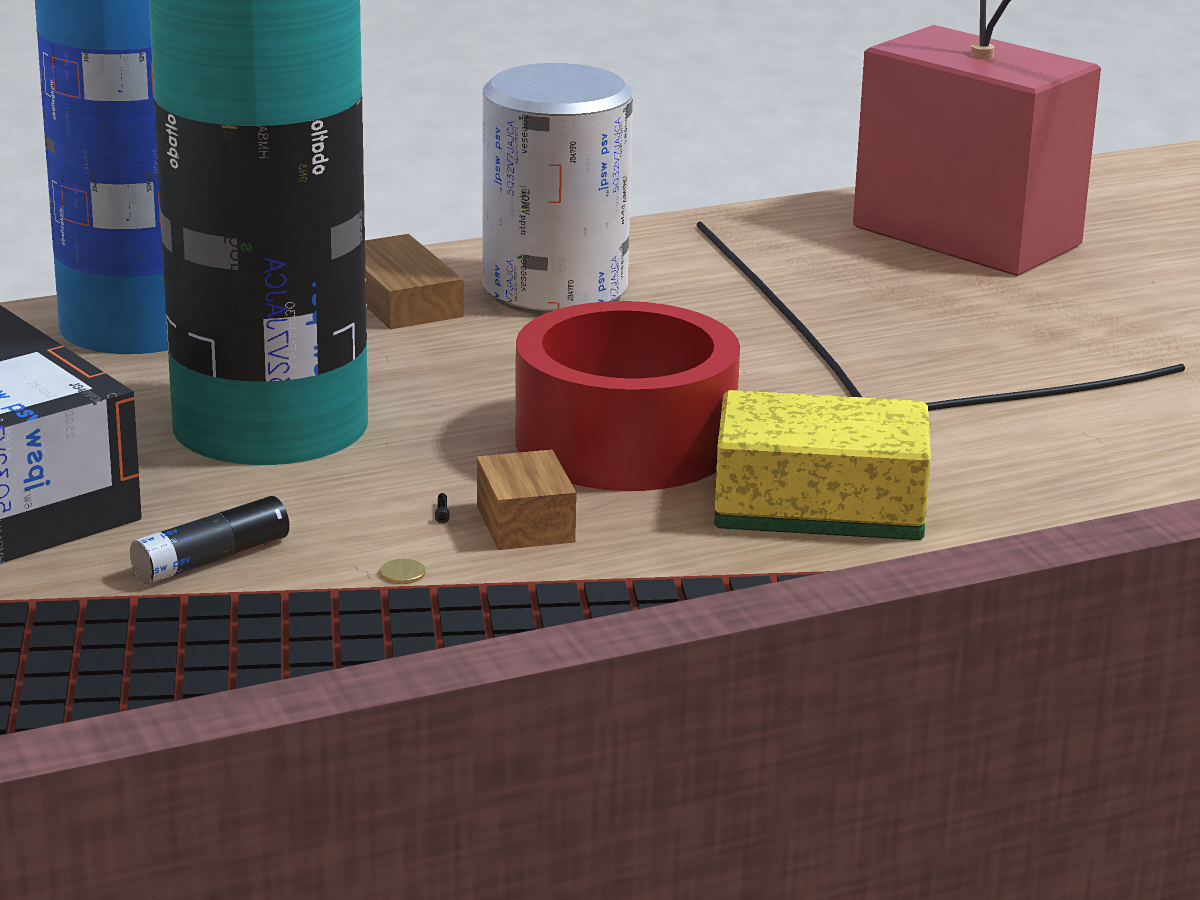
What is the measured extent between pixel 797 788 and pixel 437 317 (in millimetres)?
634

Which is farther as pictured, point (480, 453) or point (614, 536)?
point (480, 453)

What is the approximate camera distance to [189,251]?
110.3 cm

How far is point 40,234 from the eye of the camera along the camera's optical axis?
3.084 metres

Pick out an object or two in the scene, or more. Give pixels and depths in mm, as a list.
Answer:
- can (556,186): 1263 mm
- coin (402,571): 1046 mm

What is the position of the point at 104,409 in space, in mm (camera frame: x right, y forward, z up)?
(-201, 1054, 16)

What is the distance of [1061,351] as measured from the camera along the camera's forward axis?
4.162ft

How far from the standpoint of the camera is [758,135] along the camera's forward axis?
3471mm

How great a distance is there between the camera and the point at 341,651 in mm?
957

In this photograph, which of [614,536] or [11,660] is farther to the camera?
[614,536]

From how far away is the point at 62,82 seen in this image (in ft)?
3.908

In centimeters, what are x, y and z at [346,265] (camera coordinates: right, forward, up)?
(-10.9, 111.9, 7.9)

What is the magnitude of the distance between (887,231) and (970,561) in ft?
2.387

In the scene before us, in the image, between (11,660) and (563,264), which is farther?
(563,264)

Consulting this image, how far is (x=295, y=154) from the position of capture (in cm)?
107.9

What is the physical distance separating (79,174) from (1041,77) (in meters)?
0.488

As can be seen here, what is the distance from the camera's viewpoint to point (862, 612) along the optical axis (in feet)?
2.197

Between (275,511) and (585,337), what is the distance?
0.188 m
